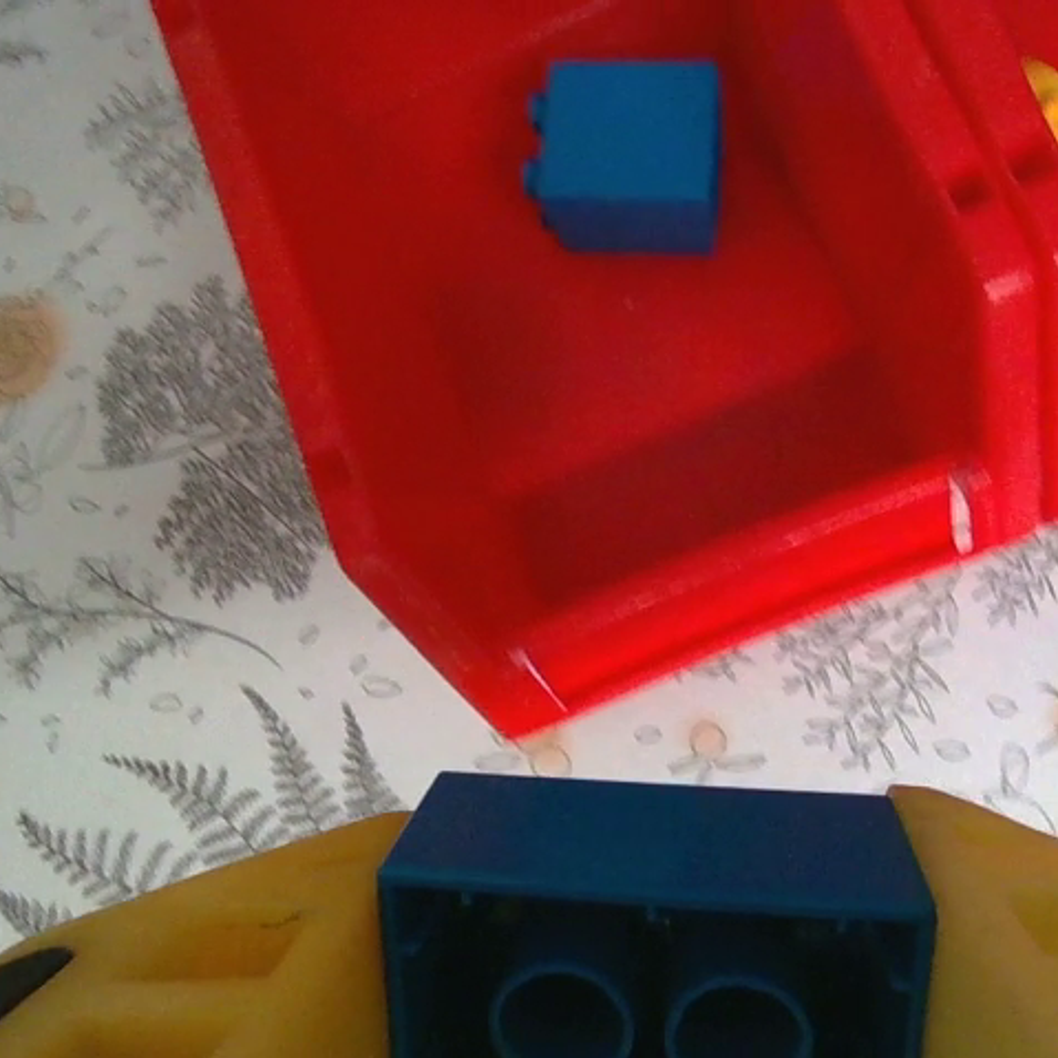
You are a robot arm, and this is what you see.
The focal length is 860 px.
### In a Cartesian frame with y pointing up over the image, would subtracting the y of the blue lego at <568, 917> from the y of the small blue plastic building brick at <621, 177> give a negative or positive number?
positive

### To stretch a string straight from the camera to one object, which needs the longer string, the blue lego at <568, 917> or the small blue plastic building brick at <621, 177>?
the small blue plastic building brick

### Would it be a mistake to say the small blue plastic building brick at <621, 177> is farther from the camera than the blue lego at <568, 917>?
no

